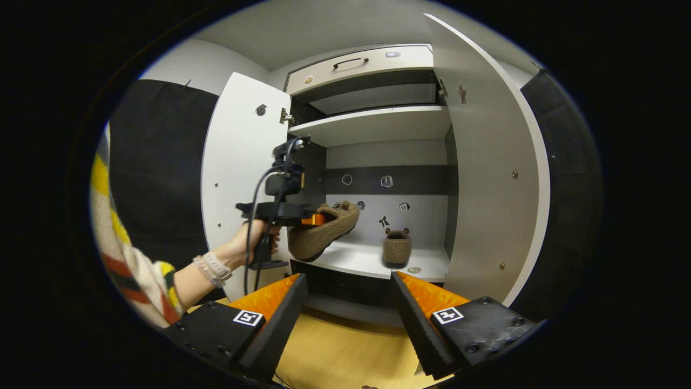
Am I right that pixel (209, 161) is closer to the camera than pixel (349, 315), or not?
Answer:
yes
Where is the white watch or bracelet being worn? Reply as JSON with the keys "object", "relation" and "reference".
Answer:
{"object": "white watch or bracelet", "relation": "on", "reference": "person's wrist"}
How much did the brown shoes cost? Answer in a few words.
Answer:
Can't tell from the photo.
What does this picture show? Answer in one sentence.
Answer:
A fisheye view shows a person using a hand-held gripper to hold a brown shoe at an open white cabinet, with another brown shoe inside and the camera's own orange and black gripper jaws in the foreground.
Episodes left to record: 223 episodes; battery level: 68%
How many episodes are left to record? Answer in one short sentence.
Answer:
There are 223 episodes left to record.
